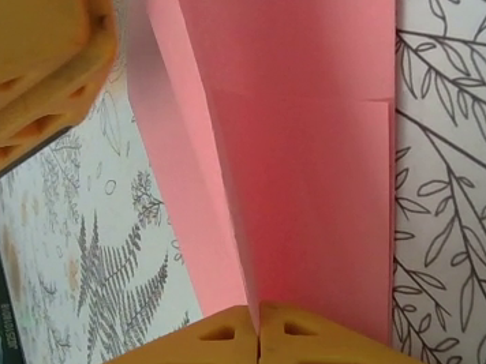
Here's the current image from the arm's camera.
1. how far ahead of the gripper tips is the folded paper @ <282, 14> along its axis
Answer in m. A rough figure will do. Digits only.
0.03
